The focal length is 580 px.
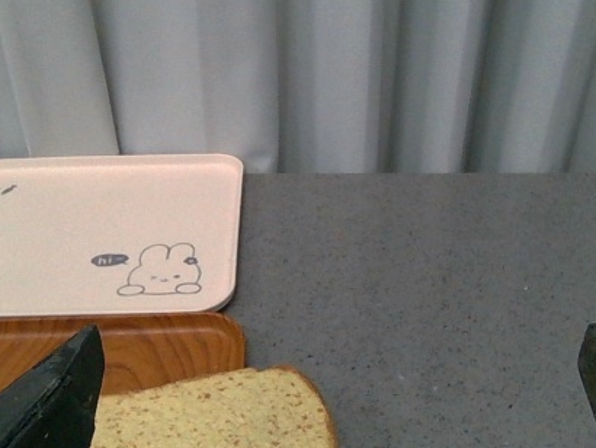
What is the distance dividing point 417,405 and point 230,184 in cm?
32.7

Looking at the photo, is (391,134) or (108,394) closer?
(108,394)

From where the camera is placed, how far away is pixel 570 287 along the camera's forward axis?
478 millimetres

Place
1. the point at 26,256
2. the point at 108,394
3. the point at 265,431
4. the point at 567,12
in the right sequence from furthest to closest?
the point at 567,12 > the point at 26,256 > the point at 108,394 > the point at 265,431

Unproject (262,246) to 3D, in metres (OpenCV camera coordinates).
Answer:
(-0.033, 0.020, 0.525)

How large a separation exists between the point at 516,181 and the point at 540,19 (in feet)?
0.551

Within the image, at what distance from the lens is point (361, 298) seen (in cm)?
46.4

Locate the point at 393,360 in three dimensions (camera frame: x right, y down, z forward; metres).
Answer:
(0.066, 0.095, 0.408)

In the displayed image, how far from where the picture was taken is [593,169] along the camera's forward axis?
68.5 centimetres

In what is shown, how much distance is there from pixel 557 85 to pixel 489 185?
0.126 m

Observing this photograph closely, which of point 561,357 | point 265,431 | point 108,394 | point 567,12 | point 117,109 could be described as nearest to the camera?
point 265,431

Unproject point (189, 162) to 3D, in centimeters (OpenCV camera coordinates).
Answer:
(-12.3, -7.0, 65.0)

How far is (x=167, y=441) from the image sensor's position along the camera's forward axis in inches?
12.47

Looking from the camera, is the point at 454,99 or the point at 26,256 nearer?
the point at 26,256

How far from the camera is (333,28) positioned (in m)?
0.577

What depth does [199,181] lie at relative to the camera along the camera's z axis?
62.5cm

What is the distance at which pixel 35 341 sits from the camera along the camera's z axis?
0.420m

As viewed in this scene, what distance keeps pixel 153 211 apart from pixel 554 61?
1.435 feet

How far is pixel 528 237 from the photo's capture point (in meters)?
0.539

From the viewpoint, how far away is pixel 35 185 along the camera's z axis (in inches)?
24.19

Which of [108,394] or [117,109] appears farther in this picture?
[117,109]

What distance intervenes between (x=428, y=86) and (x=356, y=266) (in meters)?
0.238

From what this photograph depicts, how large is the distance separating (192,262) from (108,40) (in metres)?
0.257
